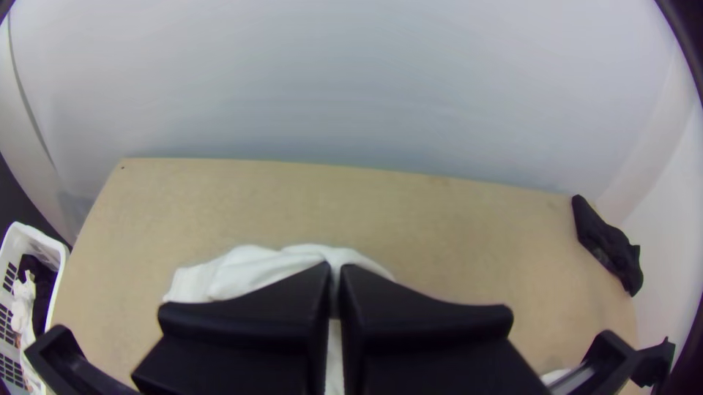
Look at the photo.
1. How far away does the spot at (447, 153) sit from the point where this was shot? [centimeters]
Approx. 44.2cm
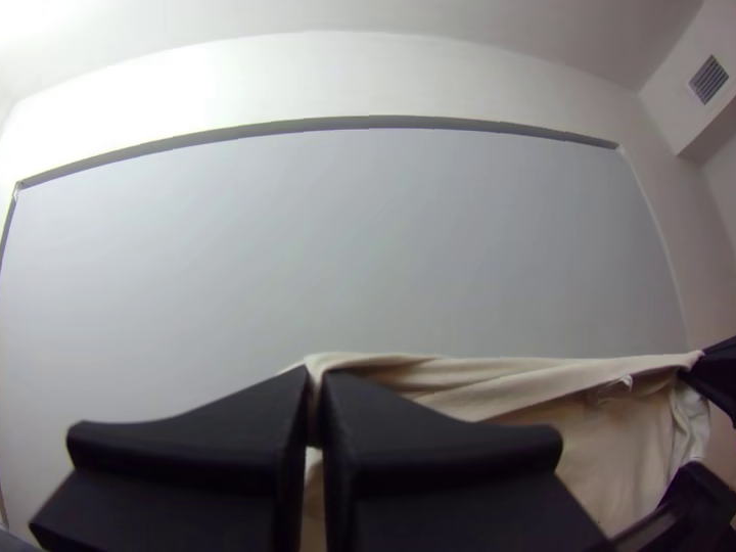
2. How far away does the spot at (295, 189) sit from the point where this was shot? [centimeters]
Approx. 52.3cm
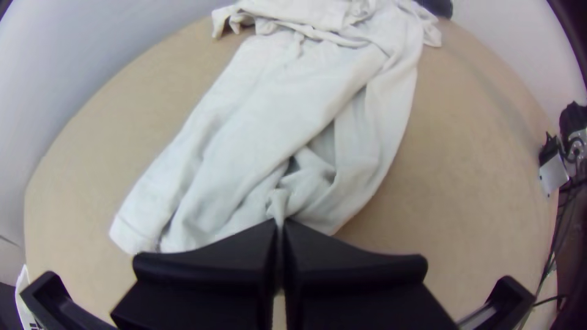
3. How far away does the spot at (120, 58) sit from the point where this was shot? [centimeters]
Approx. 31.9cm
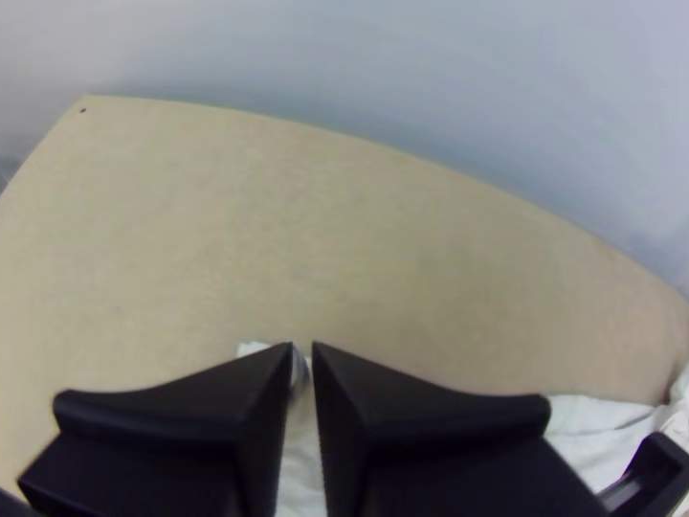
4. How far away does the spot at (98, 347) sit from the point where this was shot? [centimeters]
Approx. 14.4cm
